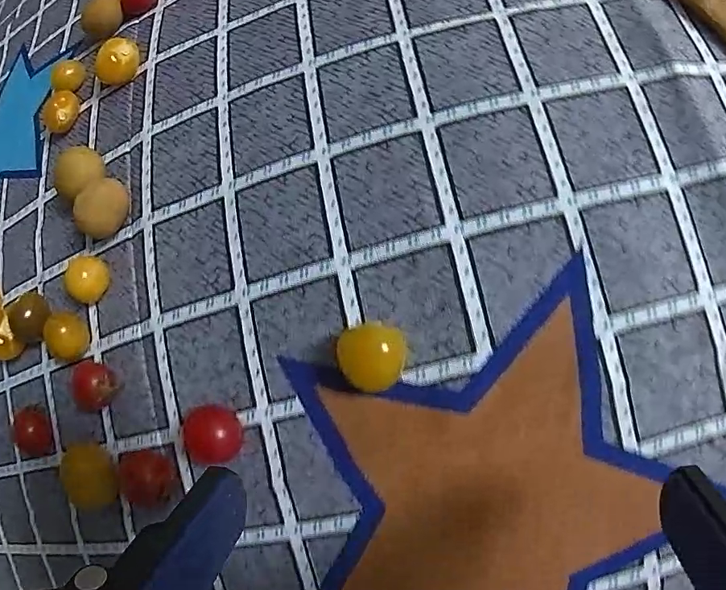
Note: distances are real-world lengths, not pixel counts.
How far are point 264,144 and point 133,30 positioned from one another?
0.470ft

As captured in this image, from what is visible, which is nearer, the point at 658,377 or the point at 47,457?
the point at 658,377

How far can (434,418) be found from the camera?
0.559 ft

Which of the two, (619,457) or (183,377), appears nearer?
(619,457)

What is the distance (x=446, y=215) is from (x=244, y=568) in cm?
16.3

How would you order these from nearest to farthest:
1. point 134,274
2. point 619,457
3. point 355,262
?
point 619,457 < point 355,262 < point 134,274

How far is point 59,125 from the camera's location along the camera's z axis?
23.5 cm

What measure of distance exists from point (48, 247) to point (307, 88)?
165 millimetres

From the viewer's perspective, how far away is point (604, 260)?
163 mm

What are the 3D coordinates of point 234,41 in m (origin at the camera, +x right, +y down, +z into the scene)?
(-0.069, -0.126, 0.221)

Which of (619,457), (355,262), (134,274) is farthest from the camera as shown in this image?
(134,274)

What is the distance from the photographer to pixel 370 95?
197mm

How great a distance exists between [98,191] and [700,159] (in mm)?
261

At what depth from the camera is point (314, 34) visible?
209 mm

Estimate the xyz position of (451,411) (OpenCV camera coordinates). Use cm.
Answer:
(3.1, 4.1, 16.9)

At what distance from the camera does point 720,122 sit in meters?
0.16

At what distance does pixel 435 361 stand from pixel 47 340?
0.601 ft

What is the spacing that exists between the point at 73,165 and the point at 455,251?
0.615 ft

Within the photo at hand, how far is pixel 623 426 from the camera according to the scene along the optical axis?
15.2 cm

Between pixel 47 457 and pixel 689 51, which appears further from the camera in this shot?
pixel 47 457

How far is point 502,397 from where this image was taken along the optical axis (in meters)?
0.17

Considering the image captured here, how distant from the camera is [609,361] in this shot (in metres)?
0.16

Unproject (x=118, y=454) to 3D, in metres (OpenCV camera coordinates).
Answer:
(-0.118, 0.071, 0.205)
